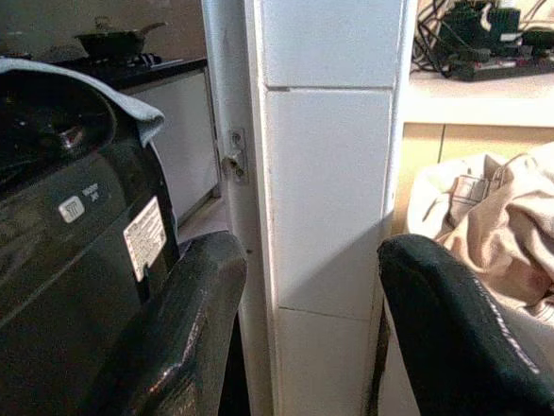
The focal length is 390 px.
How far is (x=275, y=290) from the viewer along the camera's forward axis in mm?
482

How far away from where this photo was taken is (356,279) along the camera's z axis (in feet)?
1.46

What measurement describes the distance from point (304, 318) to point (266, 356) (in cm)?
10.5

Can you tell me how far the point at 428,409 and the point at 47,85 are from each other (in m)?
0.34

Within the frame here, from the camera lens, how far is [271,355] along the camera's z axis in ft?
1.77

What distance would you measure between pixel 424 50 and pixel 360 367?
2.129 ft

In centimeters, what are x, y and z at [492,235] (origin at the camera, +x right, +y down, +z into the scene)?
(23.1, 3.0, 40.4)

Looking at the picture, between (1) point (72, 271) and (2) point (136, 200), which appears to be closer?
(1) point (72, 271)

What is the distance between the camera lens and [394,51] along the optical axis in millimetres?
322

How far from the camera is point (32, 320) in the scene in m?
0.21

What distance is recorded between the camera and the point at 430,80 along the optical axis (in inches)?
27.32

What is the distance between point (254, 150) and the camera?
389mm

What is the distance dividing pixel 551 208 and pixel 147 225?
1.309 ft

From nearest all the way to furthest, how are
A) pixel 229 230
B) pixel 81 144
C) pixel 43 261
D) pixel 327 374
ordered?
pixel 43 261, pixel 81 144, pixel 229 230, pixel 327 374

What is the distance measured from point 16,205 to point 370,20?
0.29 m

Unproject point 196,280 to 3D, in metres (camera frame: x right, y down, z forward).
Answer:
(-0.015, 0.014, 0.073)

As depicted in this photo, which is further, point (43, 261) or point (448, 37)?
point (448, 37)

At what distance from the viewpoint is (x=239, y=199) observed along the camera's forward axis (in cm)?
42.0

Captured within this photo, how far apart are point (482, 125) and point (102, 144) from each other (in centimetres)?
51.8

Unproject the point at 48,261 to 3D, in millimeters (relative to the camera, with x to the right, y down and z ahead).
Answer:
(-134, 32, 223)

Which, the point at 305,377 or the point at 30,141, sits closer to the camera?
the point at 30,141

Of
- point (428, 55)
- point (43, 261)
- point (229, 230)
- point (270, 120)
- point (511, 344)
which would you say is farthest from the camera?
point (428, 55)

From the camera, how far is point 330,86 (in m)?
0.35
